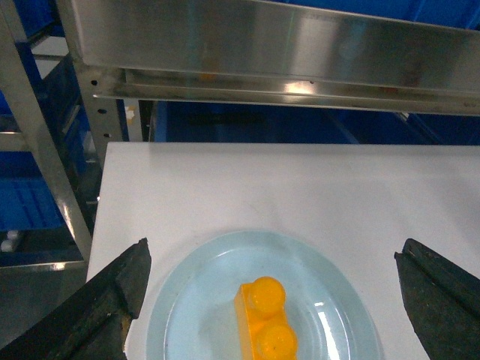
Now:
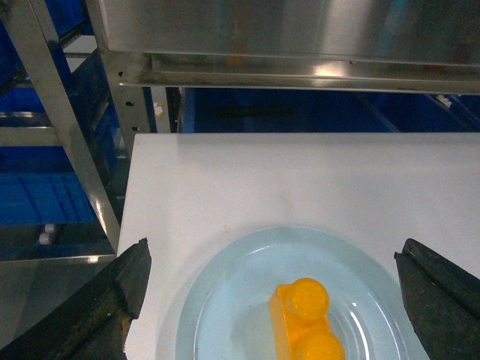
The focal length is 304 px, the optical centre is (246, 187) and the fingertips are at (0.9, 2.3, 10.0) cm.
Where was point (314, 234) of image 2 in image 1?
[277, 238]
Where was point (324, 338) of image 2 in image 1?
[280, 328]
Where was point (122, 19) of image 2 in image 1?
[97, 37]
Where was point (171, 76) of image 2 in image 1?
[144, 89]
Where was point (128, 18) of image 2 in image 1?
[103, 36]
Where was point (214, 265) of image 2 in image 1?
[183, 267]
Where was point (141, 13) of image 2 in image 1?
[115, 32]
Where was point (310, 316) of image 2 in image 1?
[269, 310]
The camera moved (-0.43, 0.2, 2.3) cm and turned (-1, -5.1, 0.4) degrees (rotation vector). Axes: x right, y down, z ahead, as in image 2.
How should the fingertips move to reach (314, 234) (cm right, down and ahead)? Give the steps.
In image 1: (277, 238)
Lens distortion: small
With the camera's turn undone = (277, 238) rotated by (1, 5.1, -0.4) degrees = (305, 233)
Parallax in x = 305 − 314 = -9 px, too small to triangulate
Depth by eye ≈ 27.0 cm
Right of the camera = (x − centre x) × depth / focal length = (314 − 246) × 27.0 / 304 = 6.0 cm
Down from the camera = (y − centre y) × depth / focal length = (234 − 187) × 27.0 / 304 = 4.2 cm
Offset = (right, down, depth) − fingertips = (6.0, 4.2, 27.0) − (0.9, 2.3, 10.0) = (5.1, 1.9, 17.0) cm
Would closing now pinch that exact spot? no
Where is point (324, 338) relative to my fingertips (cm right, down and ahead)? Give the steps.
In image 1: (280, 328)
Lens distortion: small
With the camera's turn undone = (280, 328) rotated by (1, 5.1, -0.4) degrees = (308, 323)
Parallax in x = 308 − 324 = -16 px
Pixels from centre = 308 − 246 = 62 px
Depth = (focal length × move right − pixels from centre × move ahead) / parallax = (304 × (-0.43) − 62 × 2.3) / (-16) = (-130.72 − 142.6) / (-16) = -273.32 / (-16) = 17.1 cm
Right of the camera = (x − centre x) × depth / focal length = (324 − 246) × 17.1 / 304 = 4.4 cm
Down from the camera = (y − centre y) × depth / focal length = (338 − 187) × 17.1 / 304 = 8.5 cm
Offset = (right, down, depth) − fingertips = (4.4, 8.5, 17.1) − (0.9, 2.3, 10.0) = (3.5, 6.2, 7.1) cm
Would closing now pinch that exact spot? no
